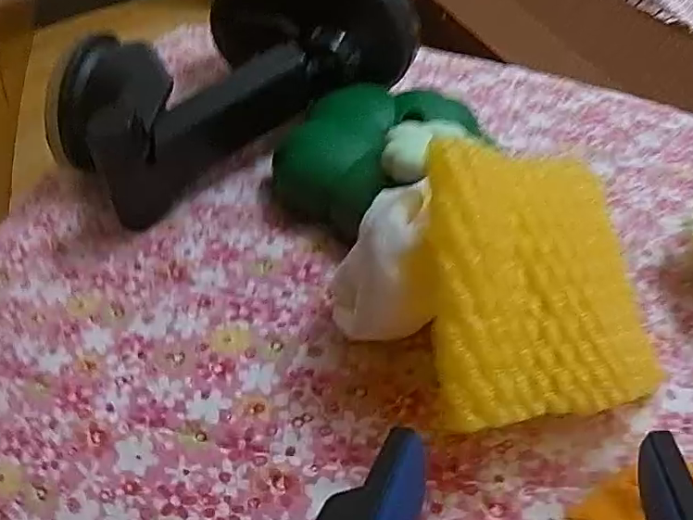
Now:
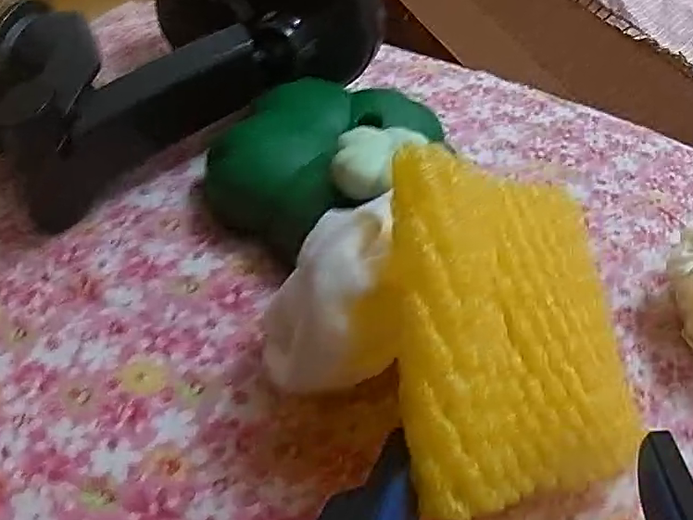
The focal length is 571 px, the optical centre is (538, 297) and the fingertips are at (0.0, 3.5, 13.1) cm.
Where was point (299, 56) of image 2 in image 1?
[347, 65]
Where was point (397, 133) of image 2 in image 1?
[436, 127]
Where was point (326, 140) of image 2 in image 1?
[375, 136]
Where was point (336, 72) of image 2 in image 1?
[381, 77]
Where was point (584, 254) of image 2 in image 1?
[603, 220]
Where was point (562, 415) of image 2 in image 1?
[575, 352]
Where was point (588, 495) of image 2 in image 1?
[613, 423]
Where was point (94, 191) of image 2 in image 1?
[173, 193]
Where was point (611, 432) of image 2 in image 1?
[623, 367]
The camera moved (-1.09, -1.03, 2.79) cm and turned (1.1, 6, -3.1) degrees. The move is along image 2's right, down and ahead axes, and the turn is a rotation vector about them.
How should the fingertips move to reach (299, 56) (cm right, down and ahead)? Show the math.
In image 1: (347, 65)
Lens distortion: too large to triangulate
Estimated depth ~ 18.5 cm
Right of the camera ~ -8.9 cm
Down from the camera ~ -8.9 cm
From the fingertips = (right, down, depth) - fingertips = (-8.9, -8.9, 18.5) - (0.0, 3.5, 13.1) = (-8.9, -12.4, 5.4) cm
If I closed now, would that point be between the fingertips? no
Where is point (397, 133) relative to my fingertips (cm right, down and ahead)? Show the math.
In image 1: (436, 127)
Lens distortion: too large to triangulate
Estimated depth ~ 17.0 cm
Right of the camera ~ -4.4 cm
Down from the camera ~ -5.1 cm
From the fingertips = (right, down, depth) - fingertips = (-4.4, -5.1, 17.0) - (0.0, 3.5, 13.1) = (-4.4, -8.6, 3.9) cm
If I closed now, would that point be between the fingertips? no
